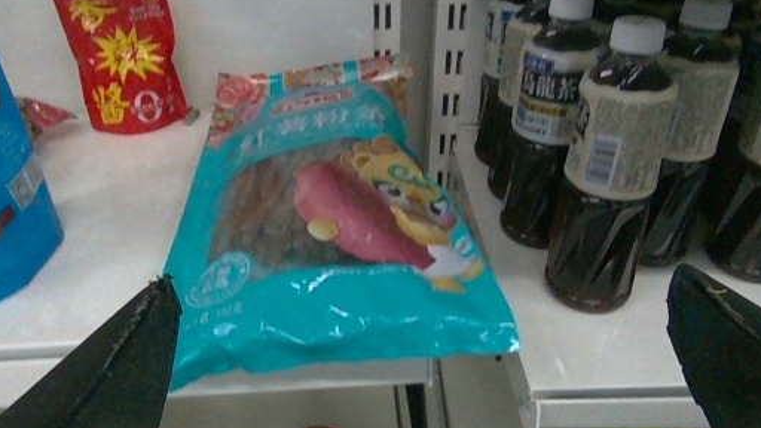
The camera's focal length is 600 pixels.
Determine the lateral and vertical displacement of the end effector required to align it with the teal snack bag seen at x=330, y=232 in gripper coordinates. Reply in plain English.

It's 28 millimeters to the left and 150 millimeters down.

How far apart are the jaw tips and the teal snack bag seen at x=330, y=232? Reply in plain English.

My estimate: 268 millimeters.

